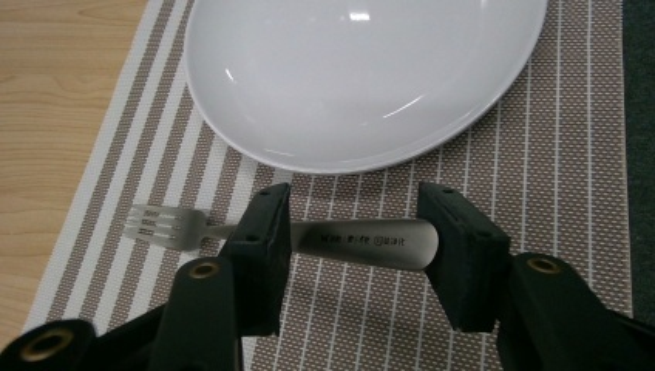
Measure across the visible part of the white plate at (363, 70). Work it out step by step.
Actual span ≈ 17.0 cm
Opposite edges: (189, 87), (507, 87)
Span in the image = 507 - 189 = 318 px
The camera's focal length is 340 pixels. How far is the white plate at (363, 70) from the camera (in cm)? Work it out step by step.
Distance from the camera = focal length × actual span / span in the image = 340 × 17.0 / 318 = 18.2 cm
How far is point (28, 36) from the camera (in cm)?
28.5
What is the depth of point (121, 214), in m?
0.208
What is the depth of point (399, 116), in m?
0.176
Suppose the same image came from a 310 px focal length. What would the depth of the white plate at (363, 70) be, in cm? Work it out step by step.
Distance from the camera = focal length × actual span / span in the image = 310 × 17.0 / 318 = 16.6 cm
